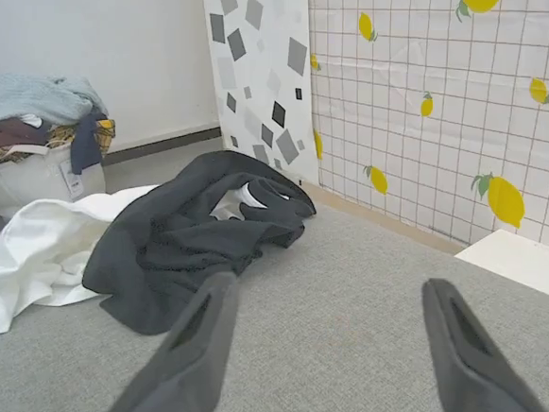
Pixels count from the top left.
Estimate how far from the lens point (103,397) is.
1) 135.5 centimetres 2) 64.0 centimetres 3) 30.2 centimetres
3) 30.2 centimetres
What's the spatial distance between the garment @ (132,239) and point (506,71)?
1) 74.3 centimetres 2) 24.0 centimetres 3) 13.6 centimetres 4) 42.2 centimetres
1) 74.3 centimetres
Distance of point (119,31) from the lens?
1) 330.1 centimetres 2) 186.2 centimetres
2) 186.2 centimetres
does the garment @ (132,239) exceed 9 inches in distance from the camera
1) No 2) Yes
2) Yes
